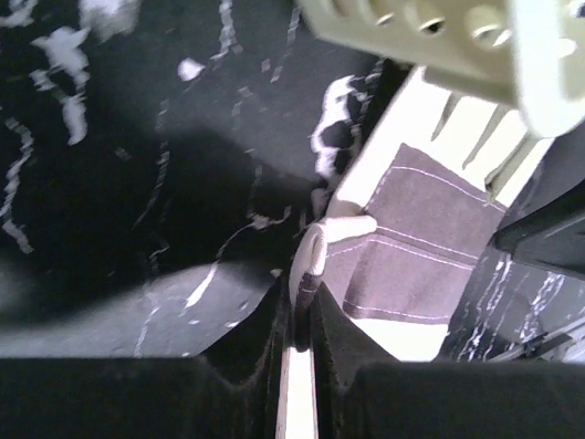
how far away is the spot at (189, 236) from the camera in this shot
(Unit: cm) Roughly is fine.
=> 14 centimeters
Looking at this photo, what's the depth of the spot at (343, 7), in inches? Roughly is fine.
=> 4 inches
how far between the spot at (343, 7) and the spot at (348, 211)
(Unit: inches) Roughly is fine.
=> 3 inches
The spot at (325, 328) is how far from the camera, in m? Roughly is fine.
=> 0.10 meters
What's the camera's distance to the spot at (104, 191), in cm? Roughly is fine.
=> 12 centimeters
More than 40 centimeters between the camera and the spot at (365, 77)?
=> no
